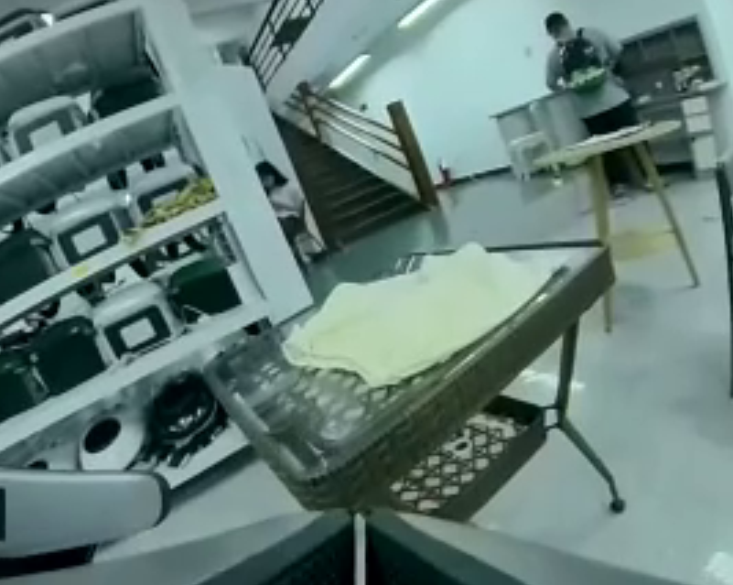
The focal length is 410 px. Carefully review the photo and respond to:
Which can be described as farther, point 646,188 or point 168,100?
point 646,188

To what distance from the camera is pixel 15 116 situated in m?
1.228

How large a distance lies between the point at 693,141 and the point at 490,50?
2561 millimetres

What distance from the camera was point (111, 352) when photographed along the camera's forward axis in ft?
4.682

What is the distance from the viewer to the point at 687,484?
2.647 ft

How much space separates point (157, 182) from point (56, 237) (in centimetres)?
46.0

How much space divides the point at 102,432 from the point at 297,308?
42.21 inches

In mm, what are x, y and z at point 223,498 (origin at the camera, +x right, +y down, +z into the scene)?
(-553, 795, 1454)

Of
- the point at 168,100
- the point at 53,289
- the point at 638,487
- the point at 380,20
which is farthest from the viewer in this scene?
the point at 380,20

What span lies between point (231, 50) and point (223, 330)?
677.6 centimetres

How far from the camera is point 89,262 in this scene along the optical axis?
4.183ft

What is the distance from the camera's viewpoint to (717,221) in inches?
81.26

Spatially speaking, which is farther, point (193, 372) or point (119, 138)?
point (193, 372)

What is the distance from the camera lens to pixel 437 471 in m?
0.800

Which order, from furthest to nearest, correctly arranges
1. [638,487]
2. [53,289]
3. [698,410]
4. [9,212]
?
[9,212] → [53,289] → [698,410] → [638,487]

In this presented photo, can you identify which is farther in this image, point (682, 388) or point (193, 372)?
point (193, 372)

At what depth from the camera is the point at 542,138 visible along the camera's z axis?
3.965 meters

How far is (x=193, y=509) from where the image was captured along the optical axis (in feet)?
4.699

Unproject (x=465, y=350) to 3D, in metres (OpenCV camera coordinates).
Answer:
(0.126, 0.073, 0.518)

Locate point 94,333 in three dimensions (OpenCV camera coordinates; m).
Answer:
(-1.038, 0.151, 1.416)

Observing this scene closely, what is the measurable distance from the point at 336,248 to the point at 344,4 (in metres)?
3.047

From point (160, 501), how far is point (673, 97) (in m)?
4.393

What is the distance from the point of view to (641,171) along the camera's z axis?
324.4 cm
